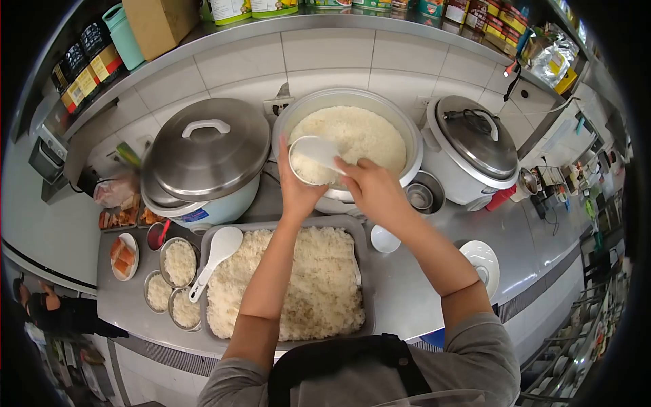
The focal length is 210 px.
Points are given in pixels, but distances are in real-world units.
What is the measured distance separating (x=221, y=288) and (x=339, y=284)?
0.328m

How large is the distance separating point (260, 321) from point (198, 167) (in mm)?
440

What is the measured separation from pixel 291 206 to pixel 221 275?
0.323m

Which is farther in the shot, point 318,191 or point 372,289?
point 372,289

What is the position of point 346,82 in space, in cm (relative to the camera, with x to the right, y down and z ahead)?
(9.3, -47.2, 66.9)

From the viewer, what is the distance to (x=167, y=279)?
21.29 inches

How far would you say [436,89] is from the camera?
2.293 feet

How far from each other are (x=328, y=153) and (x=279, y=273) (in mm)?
248

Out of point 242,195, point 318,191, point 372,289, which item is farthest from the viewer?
point 242,195

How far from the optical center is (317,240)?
1.944 feet

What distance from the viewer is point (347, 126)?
25.88 inches

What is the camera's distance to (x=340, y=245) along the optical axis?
600mm

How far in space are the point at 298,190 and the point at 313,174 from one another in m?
0.042

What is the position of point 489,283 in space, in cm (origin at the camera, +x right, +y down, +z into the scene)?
(63.6, 28.2, 56.0)

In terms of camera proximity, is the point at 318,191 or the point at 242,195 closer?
the point at 318,191

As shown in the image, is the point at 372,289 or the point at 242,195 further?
the point at 242,195

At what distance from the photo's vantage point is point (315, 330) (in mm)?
511

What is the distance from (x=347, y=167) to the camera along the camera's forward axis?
34.0cm

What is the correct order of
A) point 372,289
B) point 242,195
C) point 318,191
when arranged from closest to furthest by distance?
point 318,191 < point 372,289 < point 242,195

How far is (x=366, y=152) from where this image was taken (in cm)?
62.4

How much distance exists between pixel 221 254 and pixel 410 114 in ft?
3.083

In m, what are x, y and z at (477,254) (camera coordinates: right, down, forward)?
(0.578, 0.169, 0.598)

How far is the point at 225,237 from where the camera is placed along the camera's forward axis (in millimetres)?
561
